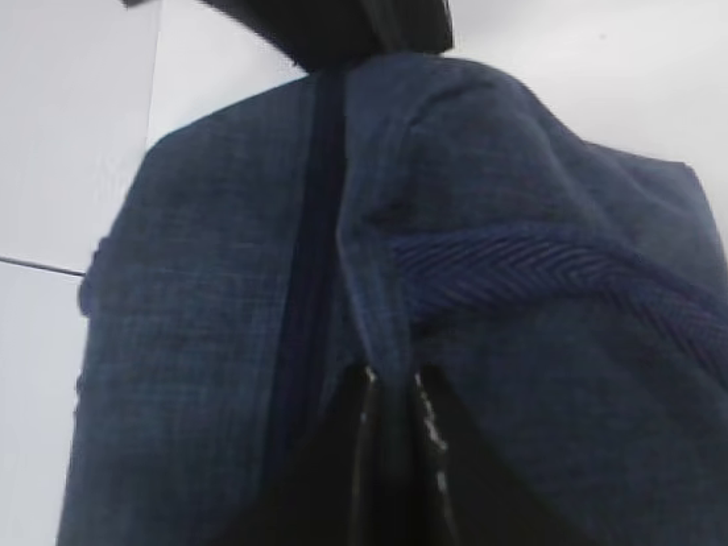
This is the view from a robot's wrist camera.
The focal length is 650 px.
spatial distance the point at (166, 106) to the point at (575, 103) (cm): 33
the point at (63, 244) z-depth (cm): 56
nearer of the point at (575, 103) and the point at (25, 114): point at (575, 103)
